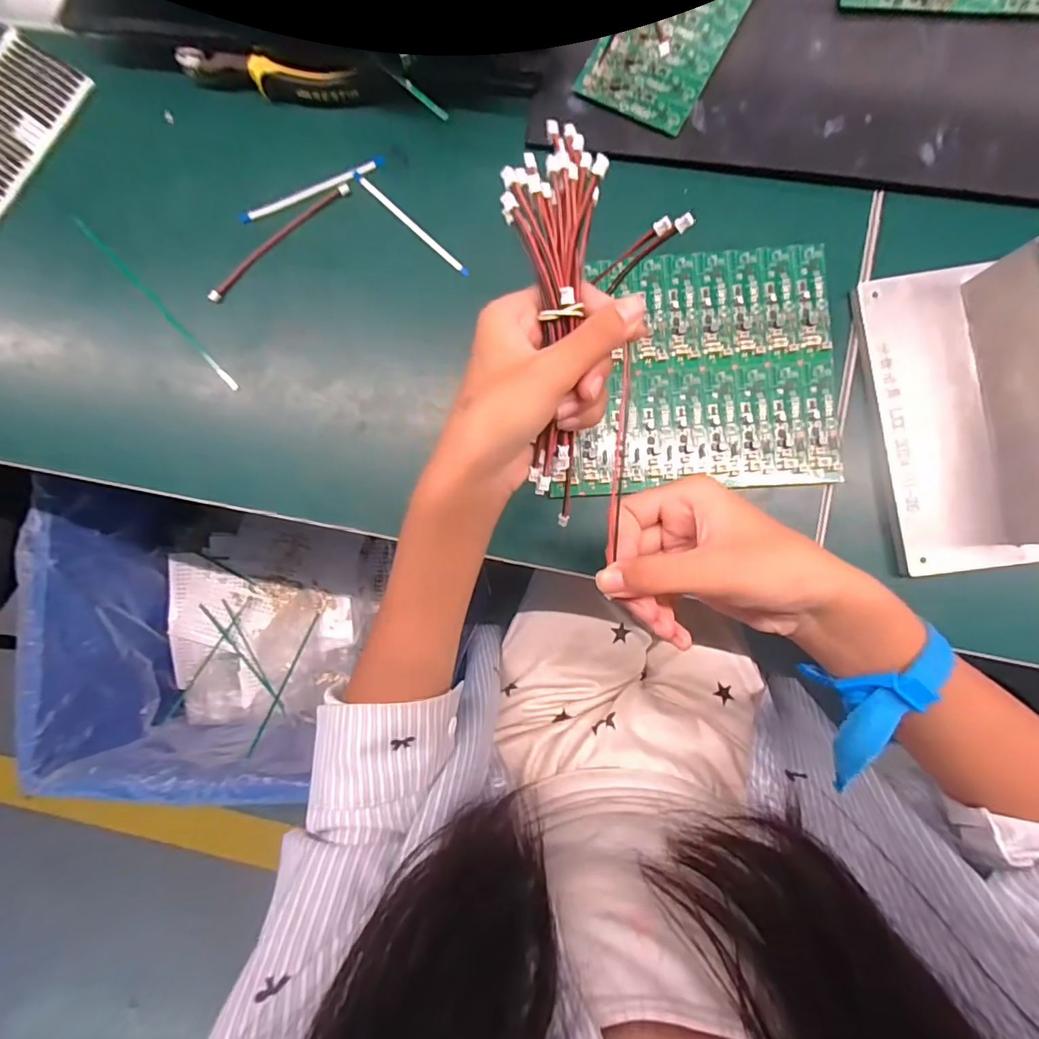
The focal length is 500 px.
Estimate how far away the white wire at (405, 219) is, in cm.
37.2
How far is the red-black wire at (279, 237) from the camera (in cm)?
37.8
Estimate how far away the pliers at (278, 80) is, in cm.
37.6
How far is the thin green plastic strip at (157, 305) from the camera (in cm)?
38.5
